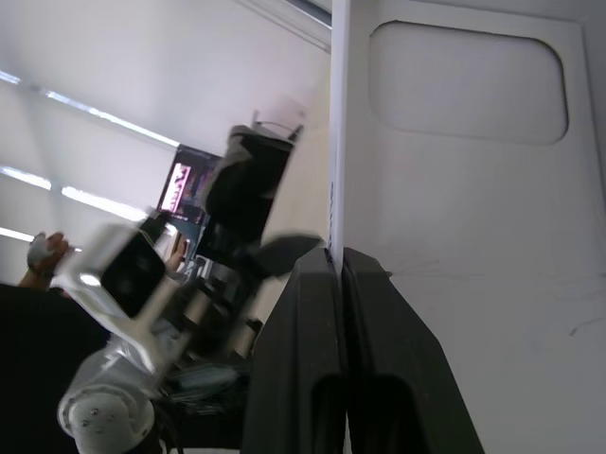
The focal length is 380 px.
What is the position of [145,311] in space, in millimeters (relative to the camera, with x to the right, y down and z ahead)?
(-84, 47, 203)

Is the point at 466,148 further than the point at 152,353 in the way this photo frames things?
No

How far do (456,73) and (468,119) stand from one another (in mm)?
20

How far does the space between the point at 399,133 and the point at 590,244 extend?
80 mm

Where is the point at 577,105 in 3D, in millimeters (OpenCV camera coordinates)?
(115, -50, 151)

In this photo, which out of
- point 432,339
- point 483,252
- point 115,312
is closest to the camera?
point 432,339

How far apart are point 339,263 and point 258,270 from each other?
0.14 meters

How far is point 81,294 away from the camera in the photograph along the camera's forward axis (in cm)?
18.5

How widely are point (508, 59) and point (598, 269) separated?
89mm

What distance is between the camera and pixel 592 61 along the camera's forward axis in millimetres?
154

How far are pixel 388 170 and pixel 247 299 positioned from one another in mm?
129

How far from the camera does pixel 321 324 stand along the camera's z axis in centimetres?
6.5

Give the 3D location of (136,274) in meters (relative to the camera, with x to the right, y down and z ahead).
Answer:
(-0.086, 0.026, 0.198)

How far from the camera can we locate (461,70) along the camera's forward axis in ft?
0.47

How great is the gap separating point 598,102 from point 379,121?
96mm

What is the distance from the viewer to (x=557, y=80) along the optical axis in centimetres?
15.3

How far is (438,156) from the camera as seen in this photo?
0.434ft

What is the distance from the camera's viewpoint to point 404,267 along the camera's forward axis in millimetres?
117

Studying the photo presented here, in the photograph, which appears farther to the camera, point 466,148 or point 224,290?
point 224,290

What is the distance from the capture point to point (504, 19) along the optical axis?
0.513 ft

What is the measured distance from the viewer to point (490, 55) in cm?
15.0

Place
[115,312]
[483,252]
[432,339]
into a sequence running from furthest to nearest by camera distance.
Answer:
[115,312]
[483,252]
[432,339]

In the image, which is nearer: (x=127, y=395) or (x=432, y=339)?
(x=432, y=339)
